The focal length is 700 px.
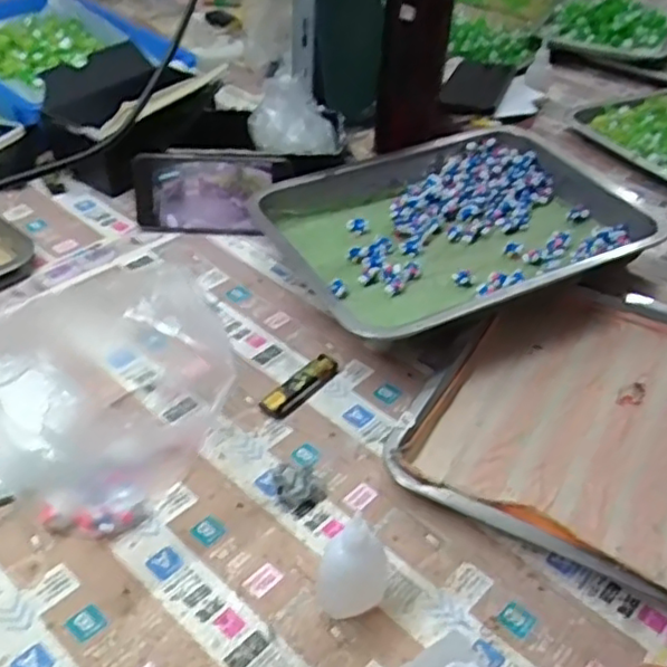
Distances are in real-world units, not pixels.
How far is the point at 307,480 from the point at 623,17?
743mm

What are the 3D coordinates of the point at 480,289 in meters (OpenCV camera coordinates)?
(0.133, -0.038, 0.634)

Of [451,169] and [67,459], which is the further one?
[451,169]

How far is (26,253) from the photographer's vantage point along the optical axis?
689mm

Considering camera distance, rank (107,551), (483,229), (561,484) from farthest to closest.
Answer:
(483,229)
(561,484)
(107,551)

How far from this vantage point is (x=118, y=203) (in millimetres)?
770

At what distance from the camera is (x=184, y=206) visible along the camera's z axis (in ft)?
2.39

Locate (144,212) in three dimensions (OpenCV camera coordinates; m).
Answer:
(-0.197, -0.124, 0.742)

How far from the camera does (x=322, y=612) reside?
0.43 meters

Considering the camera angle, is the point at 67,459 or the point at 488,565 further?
the point at 488,565

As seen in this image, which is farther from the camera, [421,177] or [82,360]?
[421,177]

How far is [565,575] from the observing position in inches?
17.78

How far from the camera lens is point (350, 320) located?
0.57 metres

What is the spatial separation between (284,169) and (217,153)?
6.9cm

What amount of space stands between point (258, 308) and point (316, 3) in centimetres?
30.3

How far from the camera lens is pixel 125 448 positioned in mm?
512

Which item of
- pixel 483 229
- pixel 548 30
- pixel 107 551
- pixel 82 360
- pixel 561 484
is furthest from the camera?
pixel 548 30

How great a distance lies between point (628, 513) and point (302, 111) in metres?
0.49

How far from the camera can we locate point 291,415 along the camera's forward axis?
550 mm

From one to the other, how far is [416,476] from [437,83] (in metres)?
0.45

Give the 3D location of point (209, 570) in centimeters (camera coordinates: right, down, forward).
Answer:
(-8.2, 15.7, 45.2)

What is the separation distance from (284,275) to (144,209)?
0.17 metres

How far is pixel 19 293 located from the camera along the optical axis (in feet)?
2.15
